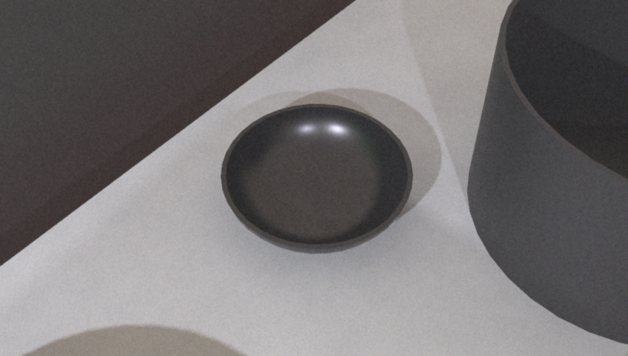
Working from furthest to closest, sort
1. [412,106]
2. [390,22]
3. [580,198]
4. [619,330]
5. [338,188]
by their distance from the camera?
[390,22]
[412,106]
[338,188]
[619,330]
[580,198]

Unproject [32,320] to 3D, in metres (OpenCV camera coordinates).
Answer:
(-0.154, 0.078, 0.375)

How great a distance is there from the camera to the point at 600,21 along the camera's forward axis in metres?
0.43

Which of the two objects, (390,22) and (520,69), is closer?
(520,69)

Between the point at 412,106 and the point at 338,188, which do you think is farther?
the point at 412,106

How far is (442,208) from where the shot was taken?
42.5 cm

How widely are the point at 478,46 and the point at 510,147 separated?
20.6 centimetres

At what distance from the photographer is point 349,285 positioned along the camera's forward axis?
389mm

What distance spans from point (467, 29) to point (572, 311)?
0.26m

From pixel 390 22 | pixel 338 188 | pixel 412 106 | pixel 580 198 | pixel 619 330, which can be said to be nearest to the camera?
pixel 580 198

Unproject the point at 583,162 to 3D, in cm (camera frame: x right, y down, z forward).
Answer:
(11.7, -0.7, 29.8)

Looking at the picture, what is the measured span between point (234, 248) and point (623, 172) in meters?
0.25

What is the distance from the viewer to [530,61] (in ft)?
1.44

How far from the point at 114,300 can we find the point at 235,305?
6.8 centimetres

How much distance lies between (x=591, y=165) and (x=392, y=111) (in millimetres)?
202

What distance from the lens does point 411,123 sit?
18.65 inches

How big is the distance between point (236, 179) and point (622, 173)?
0.24m

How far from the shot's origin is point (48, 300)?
383 mm

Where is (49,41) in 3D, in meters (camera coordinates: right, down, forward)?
(-0.163, -0.084, 0.422)

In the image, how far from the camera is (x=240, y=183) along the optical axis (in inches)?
16.51

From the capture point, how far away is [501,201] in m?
0.37

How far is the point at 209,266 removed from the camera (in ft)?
1.30
